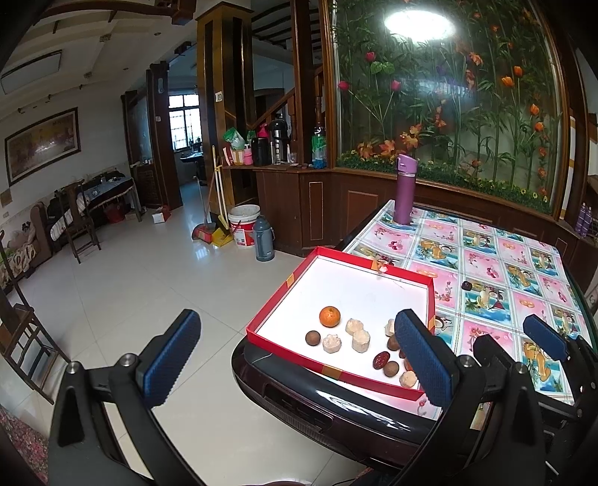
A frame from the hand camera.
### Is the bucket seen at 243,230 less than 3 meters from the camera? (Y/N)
Y

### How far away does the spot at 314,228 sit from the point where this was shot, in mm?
1824 millimeters

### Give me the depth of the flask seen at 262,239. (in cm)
180.7 centimeters

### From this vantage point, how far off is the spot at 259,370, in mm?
287 millimeters

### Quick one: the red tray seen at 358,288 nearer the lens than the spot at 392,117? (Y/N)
Y

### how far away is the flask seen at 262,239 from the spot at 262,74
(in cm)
486.9 centimeters

